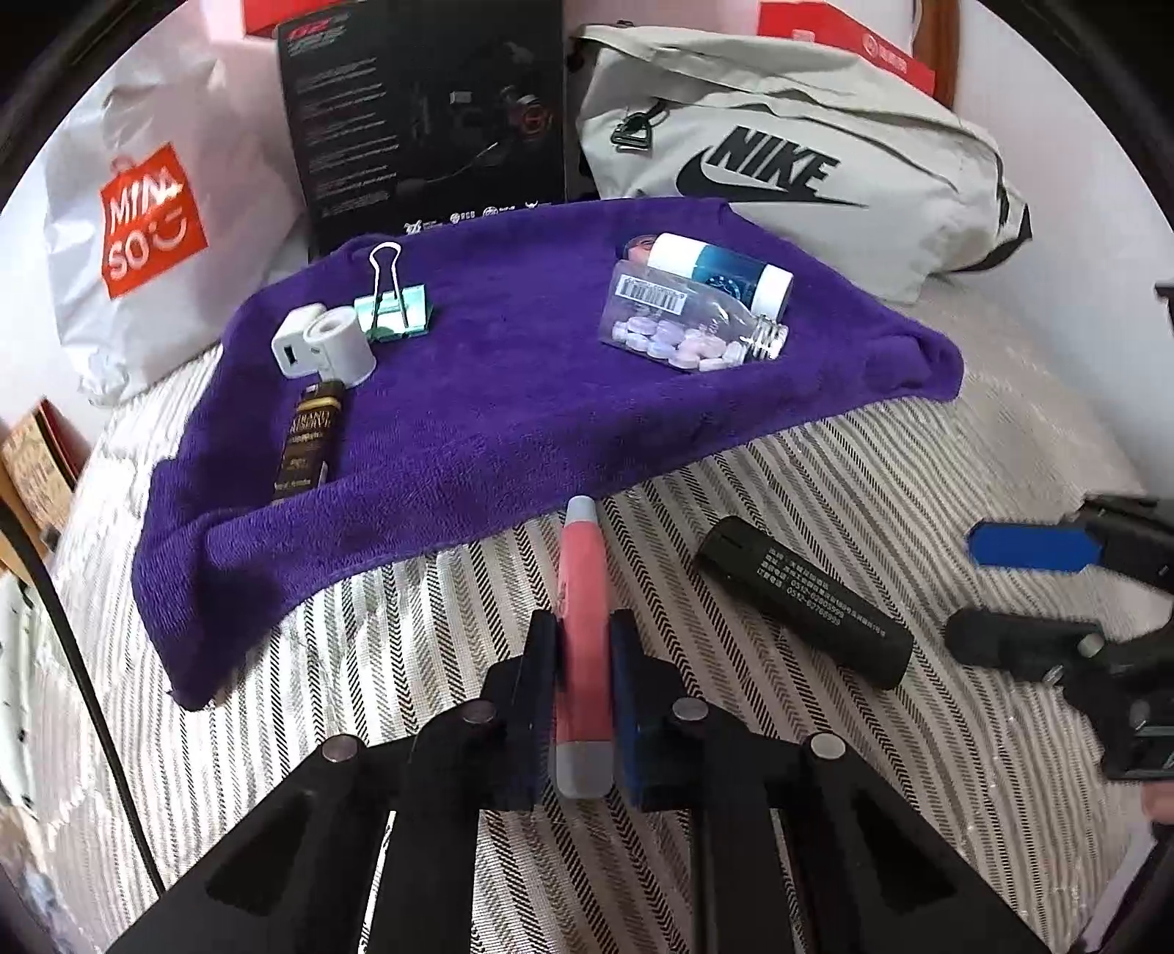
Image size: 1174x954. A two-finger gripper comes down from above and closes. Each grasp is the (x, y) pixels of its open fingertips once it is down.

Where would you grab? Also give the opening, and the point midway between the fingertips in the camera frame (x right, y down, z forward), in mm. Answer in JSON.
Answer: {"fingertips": [[779, 664], [831, 561]], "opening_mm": 43, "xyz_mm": [72, 32, 126]}

